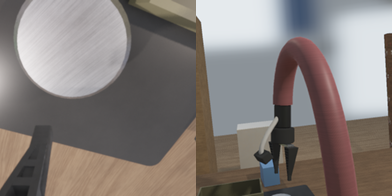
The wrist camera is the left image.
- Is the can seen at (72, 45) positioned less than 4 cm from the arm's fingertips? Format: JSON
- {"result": false}
